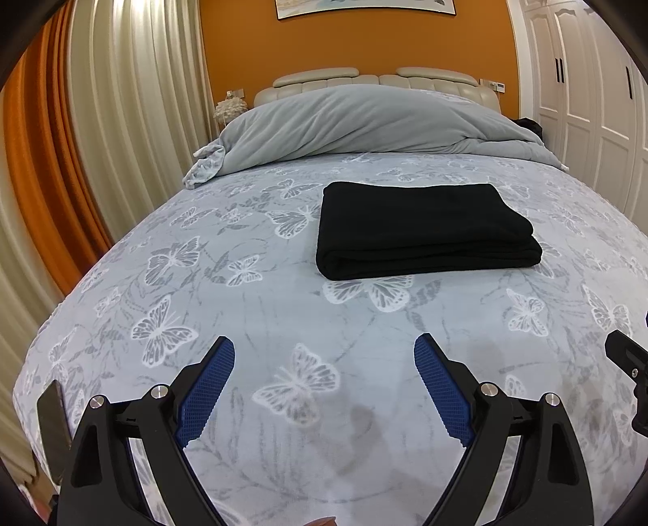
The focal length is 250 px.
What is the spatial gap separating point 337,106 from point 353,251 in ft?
2.360

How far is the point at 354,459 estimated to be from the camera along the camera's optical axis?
146 mm

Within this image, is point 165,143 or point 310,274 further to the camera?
point 165,143

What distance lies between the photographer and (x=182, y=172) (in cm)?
157.8

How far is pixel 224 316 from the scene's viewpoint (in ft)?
0.916

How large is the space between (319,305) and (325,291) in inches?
0.95

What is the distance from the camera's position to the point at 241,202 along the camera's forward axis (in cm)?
57.5

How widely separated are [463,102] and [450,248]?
4.255 ft

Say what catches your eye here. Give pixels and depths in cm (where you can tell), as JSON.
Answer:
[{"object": "black pants", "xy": [421, 231], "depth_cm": 28.9}, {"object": "butterfly-print bedspread", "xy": [243, 308], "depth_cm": 28.7}, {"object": "padded headboard", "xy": [381, 79], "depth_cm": 139.4}, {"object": "dark phone-like slab", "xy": [53, 429]}, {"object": "grey duvet", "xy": [365, 121], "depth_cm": 76.0}]

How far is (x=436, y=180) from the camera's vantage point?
1.865 feet

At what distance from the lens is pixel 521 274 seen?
26.6 centimetres

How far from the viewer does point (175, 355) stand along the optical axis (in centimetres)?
23.6

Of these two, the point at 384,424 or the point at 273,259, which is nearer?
the point at 384,424

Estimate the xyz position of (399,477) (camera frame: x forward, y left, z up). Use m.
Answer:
(0.129, -0.053, -0.146)

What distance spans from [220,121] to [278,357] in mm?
2209

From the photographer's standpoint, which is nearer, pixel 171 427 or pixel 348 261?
pixel 171 427

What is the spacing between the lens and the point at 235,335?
0.836ft

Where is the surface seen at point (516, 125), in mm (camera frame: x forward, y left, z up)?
(871, -1015, 780)
